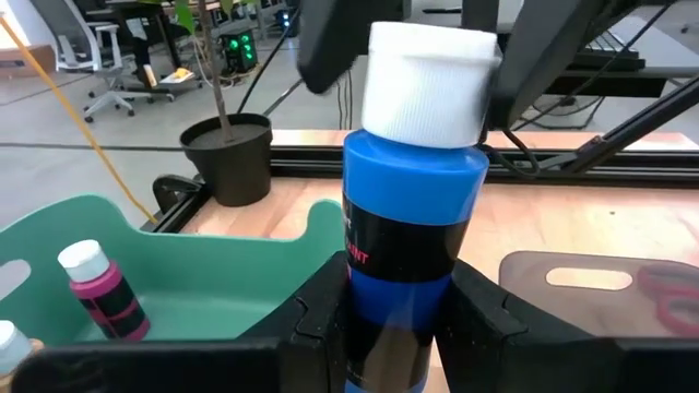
**If I'm looking through this camera, how far away is the blue paint bottle near (410, 218)?**
~0.072 m

**What's the depth to the surface at (97, 338)?**
~0.320 m

**I want to know how far the surface at (2, 246) is from the camera.**
~0.269 m

